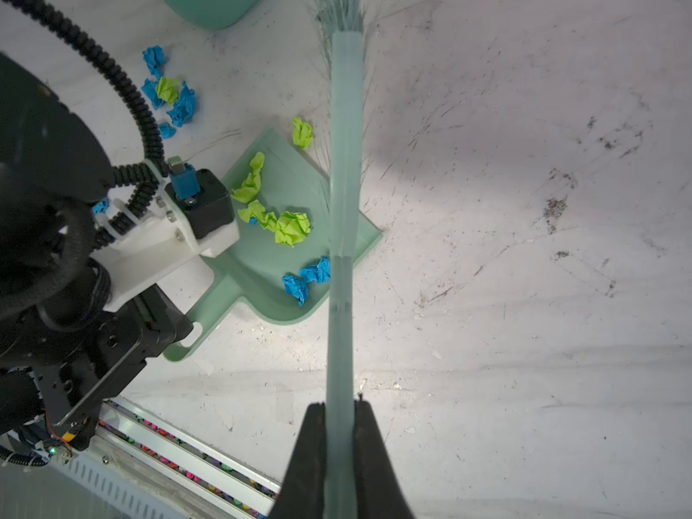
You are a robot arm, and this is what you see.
<question>Quick check: how far is point x=272, y=456 from point x=414, y=53 in cm? Digits only.</question>
<answer>39.7</answer>
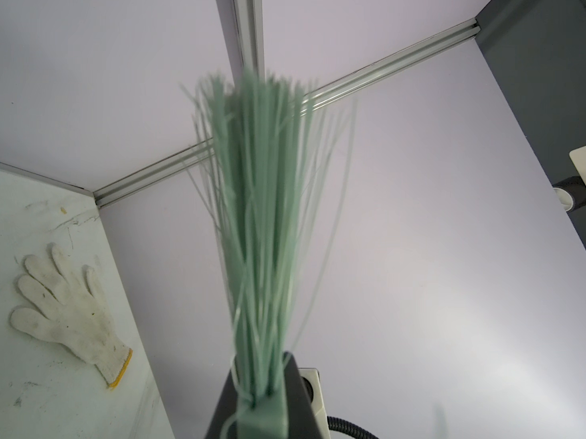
<question>Quick check: how far is point x=198, y=397 from point x=199, y=44 in cm? Digits only.</question>
<answer>63.3</answer>
